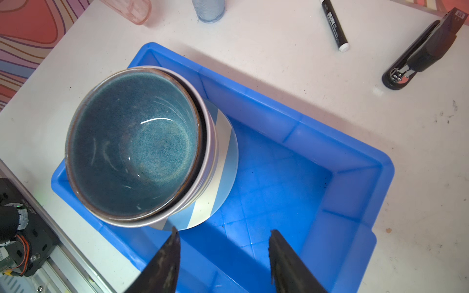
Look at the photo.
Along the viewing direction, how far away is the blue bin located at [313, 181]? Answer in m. 0.265 metres
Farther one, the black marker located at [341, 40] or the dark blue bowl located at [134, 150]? the black marker
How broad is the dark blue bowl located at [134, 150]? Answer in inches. 5.5 inches
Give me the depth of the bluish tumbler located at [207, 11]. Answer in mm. 347 millimetres
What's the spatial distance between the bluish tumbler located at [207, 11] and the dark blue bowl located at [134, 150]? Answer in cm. 31.1 centimetres
